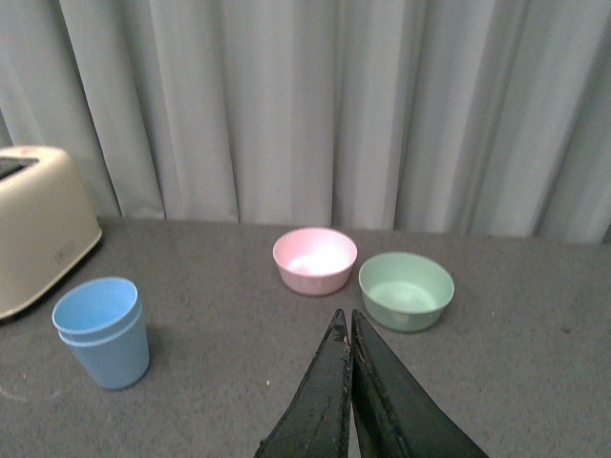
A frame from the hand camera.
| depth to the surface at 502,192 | 26 inches |
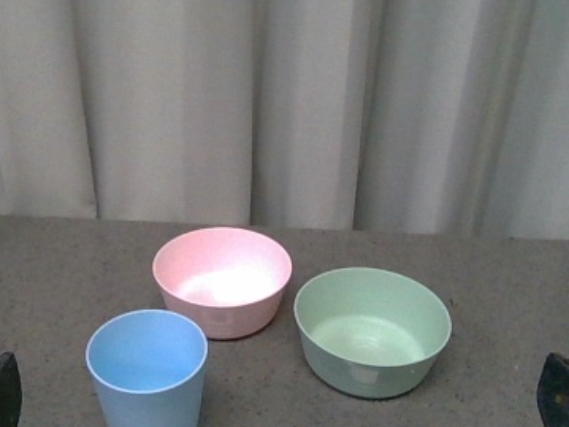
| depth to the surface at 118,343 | 16 inches |
